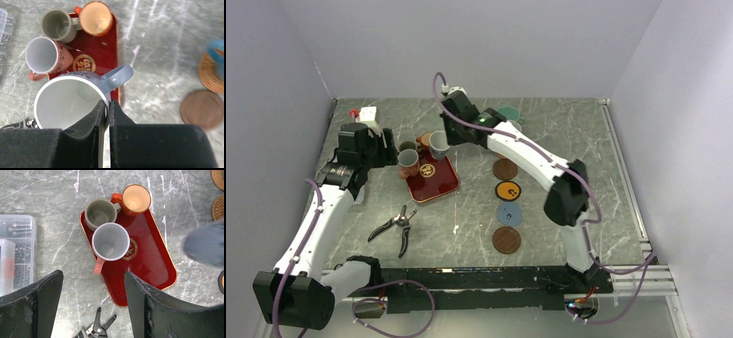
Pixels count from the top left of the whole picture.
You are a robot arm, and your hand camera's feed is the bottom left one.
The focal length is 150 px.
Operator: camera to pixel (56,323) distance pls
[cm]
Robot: 32 cm
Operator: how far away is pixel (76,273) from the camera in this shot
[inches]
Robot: 13 in
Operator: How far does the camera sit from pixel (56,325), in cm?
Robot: 32 cm
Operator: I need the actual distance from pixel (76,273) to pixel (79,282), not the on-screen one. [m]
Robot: 0.02 m
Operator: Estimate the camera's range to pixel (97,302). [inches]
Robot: 14 in
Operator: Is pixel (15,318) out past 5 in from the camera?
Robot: no
